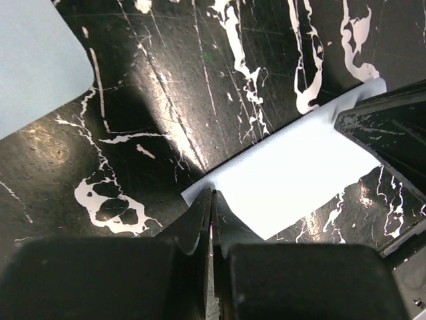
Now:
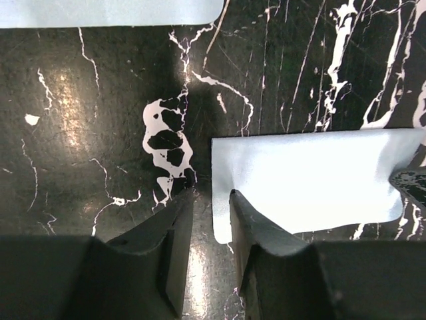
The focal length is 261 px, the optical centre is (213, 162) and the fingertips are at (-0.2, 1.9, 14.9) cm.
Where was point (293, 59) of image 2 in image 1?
[193, 76]
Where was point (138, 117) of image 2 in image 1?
[74, 202]
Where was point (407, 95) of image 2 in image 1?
[328, 47]
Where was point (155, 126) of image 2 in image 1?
[94, 202]
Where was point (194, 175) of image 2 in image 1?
[156, 222]
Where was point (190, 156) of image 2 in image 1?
[142, 209]
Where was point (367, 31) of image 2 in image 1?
[255, 10]
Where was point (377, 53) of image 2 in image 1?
[277, 25]
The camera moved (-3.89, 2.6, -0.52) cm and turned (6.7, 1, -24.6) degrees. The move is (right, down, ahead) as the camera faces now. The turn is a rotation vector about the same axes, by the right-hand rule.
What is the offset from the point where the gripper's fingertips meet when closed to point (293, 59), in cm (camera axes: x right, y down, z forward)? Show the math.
Same point in image 1: (193, 76)
Lens distortion: small
Corrected for the turn = (193, 76) rotated by (-6.7, -1, 24.6) degrees = (219, 106)
Shift in x = 219 − 293 = -74 px
Pixels from centre = 219 − 213 = 6 px
Depth = (focal length × move right − pixels from centre × move ahead) ÷ shift = (261 × (-3.89) − 6 × (-0.52)) ÷ (-74) = (-1015.29 − (-3.12)) ÷ (-74) = -1012.17 ÷ (-74) = 13.7 cm
Right of the camera = (x − centre x) × depth ÷ focal length = (293 − 213) × 13.7 ÷ 261 = 4.2 cm
Down from the camera = (y − centre y) × depth ÷ focal length = (59 − 162) × 13.7 ÷ 261 = -5.4 cm
From the fingertips = (right, down, depth) − fingertips = (4.2, -5.4, 13.7) − (-0.2, 1.9, 14.9) = (4.4, -7.3, -1.2) cm
If I closed now, would that point be between the fingertips? no
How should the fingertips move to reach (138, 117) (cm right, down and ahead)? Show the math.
Same point in image 1: (74, 202)
Lens distortion: small
Corrected for the turn = (74, 202) rotated by (-6.7, -1, 24.6) degrees = (56, 169)
Shift in x = 56 − 138 = -82 px
Pixels from centre = 56 − 213 = -157 px
Depth = (focal length × move right − pixels from centre × move ahead) ÷ shift = (261 × (-3.89) − (-157) × (-0.52)) ÷ (-82) = (-1015.29 − 81.64) ÷ (-82) = -1096.93 ÷ (-82) = 13.4 cm
Right of the camera = (x − centre x) × depth ÷ focal length = (138 − 213) × 13.4 ÷ 261 = -3.9 cm
Down from the camera = (y − centre y) × depth ÷ focal length = (117 − 162) × 13.4 ÷ 261 = -2.3 cm
From the fingertips = (right, down, depth) − fingertips = (-3.9, -2.3, 13.4) − (-0.2, 1.9, 14.9) = (-3.7, -4.2, -1.5) cm
If I closed now, would that point be between the fingertips? no
